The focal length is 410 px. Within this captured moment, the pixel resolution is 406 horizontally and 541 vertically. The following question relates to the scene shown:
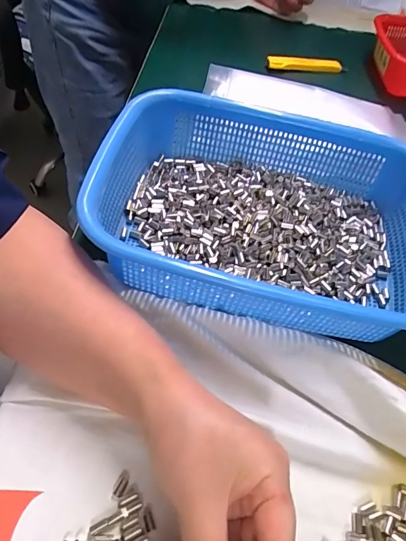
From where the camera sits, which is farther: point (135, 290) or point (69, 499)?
point (135, 290)

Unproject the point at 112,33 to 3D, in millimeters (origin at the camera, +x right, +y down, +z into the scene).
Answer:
(-163, -429, 737)

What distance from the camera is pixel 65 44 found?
2.395 ft

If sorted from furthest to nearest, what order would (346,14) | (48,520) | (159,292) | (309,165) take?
(346,14), (309,165), (159,292), (48,520)

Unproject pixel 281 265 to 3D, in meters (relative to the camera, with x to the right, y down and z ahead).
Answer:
(0.068, -0.005, 0.352)

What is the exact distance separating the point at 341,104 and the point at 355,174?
0.174m

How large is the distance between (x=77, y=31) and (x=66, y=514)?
74.2 cm

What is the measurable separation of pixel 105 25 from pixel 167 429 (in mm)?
749

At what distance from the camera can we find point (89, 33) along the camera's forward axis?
718mm

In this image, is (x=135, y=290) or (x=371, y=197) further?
(x=371, y=197)

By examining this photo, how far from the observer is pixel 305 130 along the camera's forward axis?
1.277ft

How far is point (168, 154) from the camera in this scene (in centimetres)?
42.8

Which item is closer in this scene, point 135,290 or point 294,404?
point 294,404

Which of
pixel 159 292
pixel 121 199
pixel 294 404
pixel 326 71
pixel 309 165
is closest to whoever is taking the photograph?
pixel 294 404

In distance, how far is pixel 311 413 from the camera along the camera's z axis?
0.286m

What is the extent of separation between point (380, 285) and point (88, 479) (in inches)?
11.09

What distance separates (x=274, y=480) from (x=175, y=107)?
329 millimetres

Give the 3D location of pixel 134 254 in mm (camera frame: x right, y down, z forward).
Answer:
(-45, -11, 267)

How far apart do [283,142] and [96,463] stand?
322mm

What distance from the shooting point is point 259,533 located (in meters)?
0.200

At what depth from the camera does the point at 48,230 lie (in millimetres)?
291

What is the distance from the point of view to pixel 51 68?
786 millimetres

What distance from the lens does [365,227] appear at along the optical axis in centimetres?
39.8
